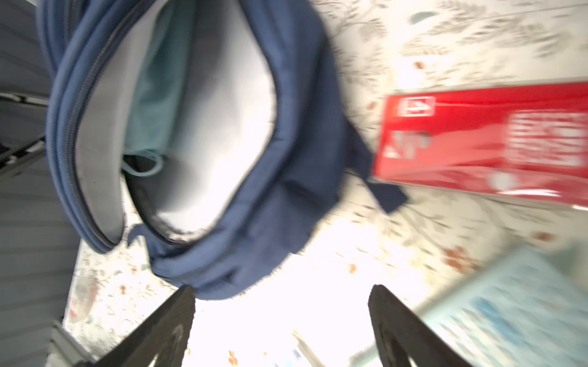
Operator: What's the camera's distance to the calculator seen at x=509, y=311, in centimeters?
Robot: About 13.0 cm
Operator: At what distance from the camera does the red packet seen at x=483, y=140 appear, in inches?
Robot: About 6.1 in
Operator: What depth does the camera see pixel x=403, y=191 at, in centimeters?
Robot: About 18.2 cm
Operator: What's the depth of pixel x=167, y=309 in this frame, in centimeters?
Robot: About 7.8 cm
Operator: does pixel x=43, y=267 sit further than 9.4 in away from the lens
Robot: Yep
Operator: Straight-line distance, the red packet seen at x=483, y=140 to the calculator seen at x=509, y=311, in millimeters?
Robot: About 109 mm
